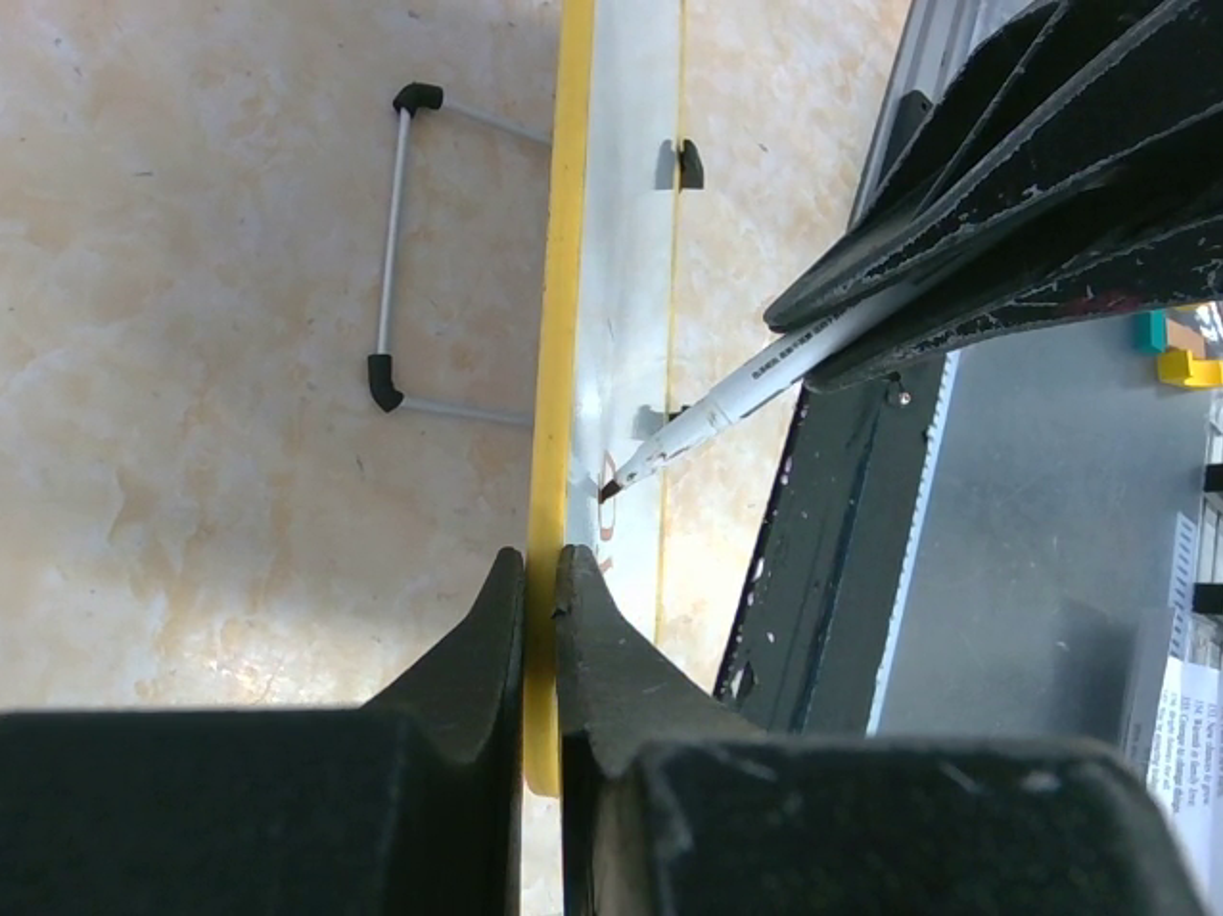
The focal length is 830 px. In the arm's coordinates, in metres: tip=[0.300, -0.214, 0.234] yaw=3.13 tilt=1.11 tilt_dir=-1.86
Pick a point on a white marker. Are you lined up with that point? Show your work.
White marker: pixel (806, 345)
Going straight down, the gripper lands at: (285, 586)
Gap right in the image ≈ 0.058 m
Gap up in the image ≈ 0.048 m
Image right, in the arm's axes = (cos(yaw), sin(yaw)) = (cos(3.13), sin(3.13)) = (-1.000, 0.012)
Image up, in the arm's axes = (-sin(yaw), cos(yaw)) = (-0.012, -1.000)
Move = gap right × image right + gap up × image up = 0.058 × (-1.000, 0.012) + 0.048 × (-0.012, -1.000) = (-0.059, -0.047) m
Target = tip + move = (0.300, -0.214) + (-0.059, -0.047) = (0.241, -0.261) m
Distance to move = √((-0.059)² + (-0.047)²) = 0.075 m
Lined up (within 0.02 m)? 0.075 ≥ 0.02, so no
